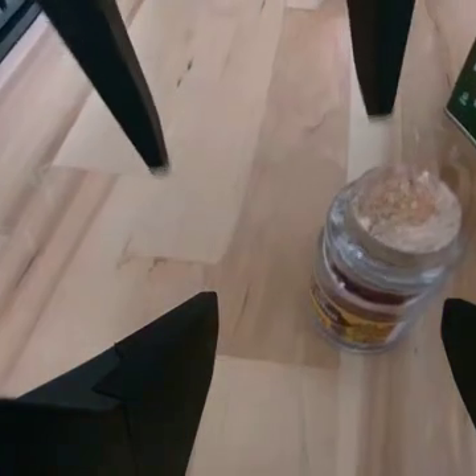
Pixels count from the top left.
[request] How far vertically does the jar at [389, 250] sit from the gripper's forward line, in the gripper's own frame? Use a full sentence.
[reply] The vertical component of the jar at [389, 250]'s offset from the gripper axis, in the wrist image, is 15 mm up.
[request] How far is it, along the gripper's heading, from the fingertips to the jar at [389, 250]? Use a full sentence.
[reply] The forward distance from the fingertips along the gripper's axis to the jar at [389, 250] is 5 mm.
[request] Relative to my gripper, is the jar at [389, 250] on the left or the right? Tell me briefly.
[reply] The jar at [389, 250] is positioned to the gripper's right.
